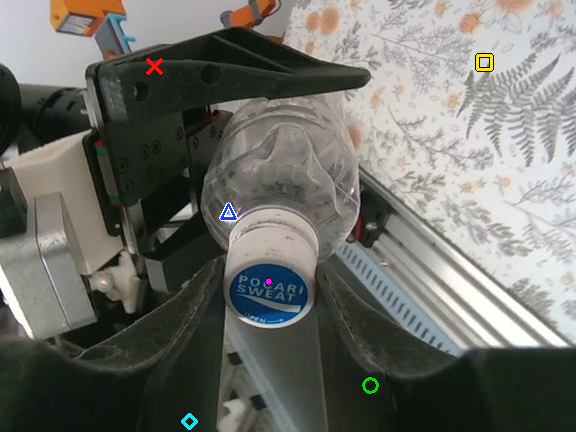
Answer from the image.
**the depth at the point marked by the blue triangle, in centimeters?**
17.2cm

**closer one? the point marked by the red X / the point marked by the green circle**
The point marked by the green circle

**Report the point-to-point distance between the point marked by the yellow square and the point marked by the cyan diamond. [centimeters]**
47.6cm

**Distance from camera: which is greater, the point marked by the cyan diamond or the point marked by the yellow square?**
The point marked by the yellow square

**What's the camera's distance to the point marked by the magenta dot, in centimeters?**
13.2cm

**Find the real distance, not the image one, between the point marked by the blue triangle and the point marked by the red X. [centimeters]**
6.2cm

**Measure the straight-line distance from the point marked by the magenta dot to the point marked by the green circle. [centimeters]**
6.9cm

